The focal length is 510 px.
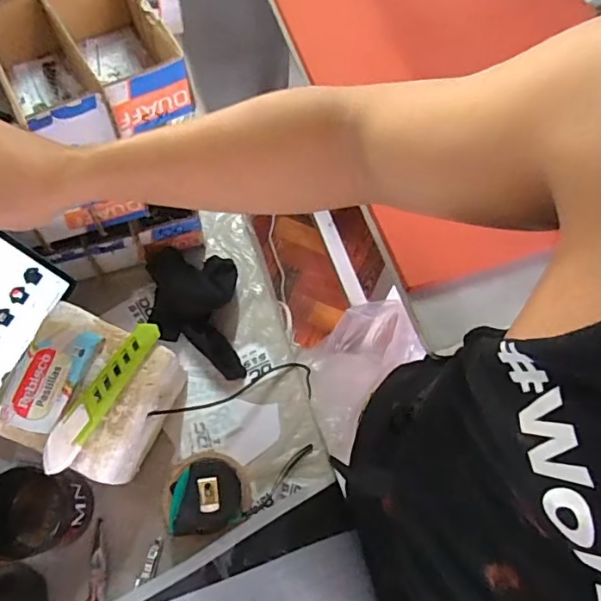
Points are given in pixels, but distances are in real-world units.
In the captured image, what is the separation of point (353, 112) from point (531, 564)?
288 mm

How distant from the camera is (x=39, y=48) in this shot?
56.7cm

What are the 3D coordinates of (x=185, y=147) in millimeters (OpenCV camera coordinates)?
(-84, -112, 376)

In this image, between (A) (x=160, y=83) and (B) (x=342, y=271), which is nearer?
(A) (x=160, y=83)

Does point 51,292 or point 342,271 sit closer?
point 51,292

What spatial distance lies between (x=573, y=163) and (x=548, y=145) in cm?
1.6

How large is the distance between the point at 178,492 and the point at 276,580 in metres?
0.130

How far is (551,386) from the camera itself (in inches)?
9.00

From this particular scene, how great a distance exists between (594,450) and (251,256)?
52.3 centimetres

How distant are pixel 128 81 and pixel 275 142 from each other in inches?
8.31

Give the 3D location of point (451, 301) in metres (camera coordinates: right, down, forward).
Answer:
(0.161, 0.001, 0.550)

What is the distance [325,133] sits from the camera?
0.359 metres

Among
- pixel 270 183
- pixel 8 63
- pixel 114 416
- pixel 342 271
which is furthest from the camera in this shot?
pixel 342 271

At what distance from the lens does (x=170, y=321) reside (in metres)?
0.612

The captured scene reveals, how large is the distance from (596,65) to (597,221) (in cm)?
6.6

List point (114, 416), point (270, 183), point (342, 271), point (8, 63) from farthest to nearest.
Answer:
point (342, 271)
point (8, 63)
point (114, 416)
point (270, 183)

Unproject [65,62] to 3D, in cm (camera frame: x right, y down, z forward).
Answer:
(-26.2, -26.6, 57.5)

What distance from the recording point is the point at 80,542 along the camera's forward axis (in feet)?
1.835

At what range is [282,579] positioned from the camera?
0.482 metres

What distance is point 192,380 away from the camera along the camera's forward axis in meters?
0.619

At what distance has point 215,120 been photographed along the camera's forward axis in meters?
0.374

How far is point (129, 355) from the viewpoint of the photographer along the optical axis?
507 mm

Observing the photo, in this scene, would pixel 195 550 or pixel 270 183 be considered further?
pixel 195 550
